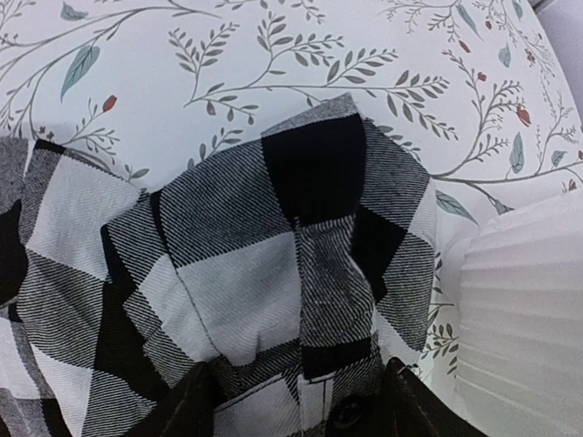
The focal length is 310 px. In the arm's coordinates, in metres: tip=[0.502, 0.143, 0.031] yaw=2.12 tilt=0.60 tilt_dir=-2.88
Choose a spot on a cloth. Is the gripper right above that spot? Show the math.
Cloth: at (276, 268)
Where the gripper would land: (297, 375)
Error right in the image: about -0.006 m
Error up in the image: about 0.036 m
Image right, in the arm's axes = (cos(yaw), sin(yaw)) = (cos(2.12), sin(2.12)) = (-0.522, 0.853)
Image up, in the arm's axes = (-sin(yaw), cos(yaw)) = (-0.853, -0.522)
Move = error right * image right + error up * image up = -0.006 * (-0.522, 0.853) + 0.036 * (-0.853, -0.522) = (-0.028, -0.024) m
Goal = tip + move = (0.502, 0.143) + (-0.028, -0.024) = (0.474, 0.119) m
Distance to move = sqrt((-0.028)^2 + (-0.024)^2) = 0.037 m
Lined up (within 0.02 m)? 0.037 >= 0.02, so no
